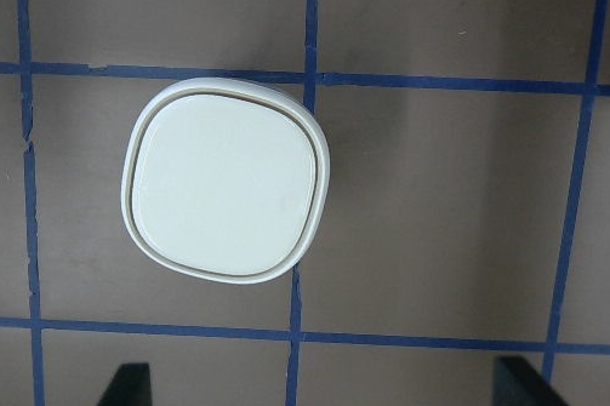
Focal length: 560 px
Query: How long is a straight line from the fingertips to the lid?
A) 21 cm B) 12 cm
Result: A
